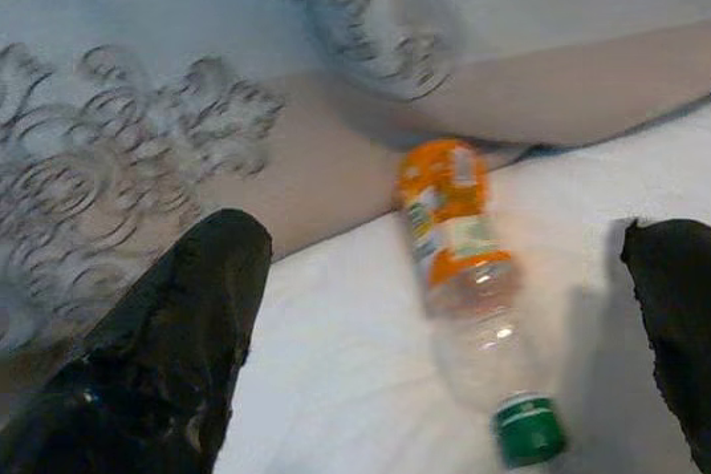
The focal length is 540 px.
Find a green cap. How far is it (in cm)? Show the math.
Pixel: (528, 430)
Edges: (496, 441), (559, 419)
Apparent size = sqrt((559 - 496)**2 + (441 - 419)**2) = 67 px
Actual size ~ 3.0 cm
Depth = focal length * actual size / apparent size = 540 * 3.0 / 67 = 24.2 cm
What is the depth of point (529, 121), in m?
0.380
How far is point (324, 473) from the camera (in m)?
0.244
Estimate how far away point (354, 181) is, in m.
0.340
